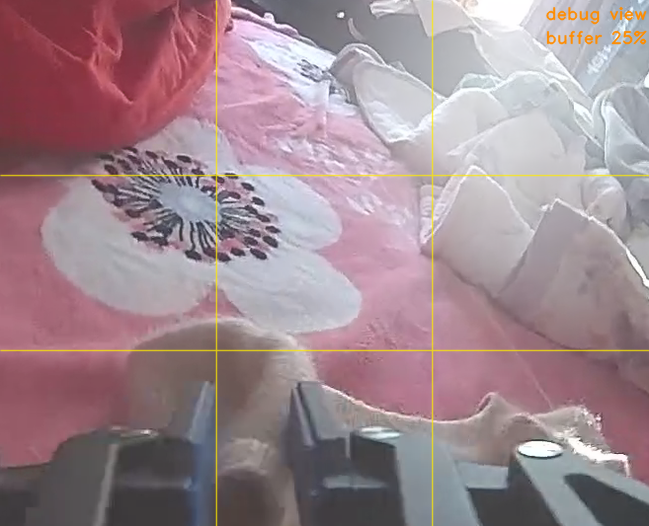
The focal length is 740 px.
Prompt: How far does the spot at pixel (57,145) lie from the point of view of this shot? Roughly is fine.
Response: 13 in

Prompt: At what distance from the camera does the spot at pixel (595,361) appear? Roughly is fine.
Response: 20 in

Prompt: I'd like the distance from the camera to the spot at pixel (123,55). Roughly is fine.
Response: 15 in

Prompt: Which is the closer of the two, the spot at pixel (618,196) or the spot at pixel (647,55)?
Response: the spot at pixel (618,196)

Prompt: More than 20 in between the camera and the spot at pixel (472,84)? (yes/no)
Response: yes

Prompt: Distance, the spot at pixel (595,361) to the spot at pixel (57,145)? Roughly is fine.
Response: 15 in

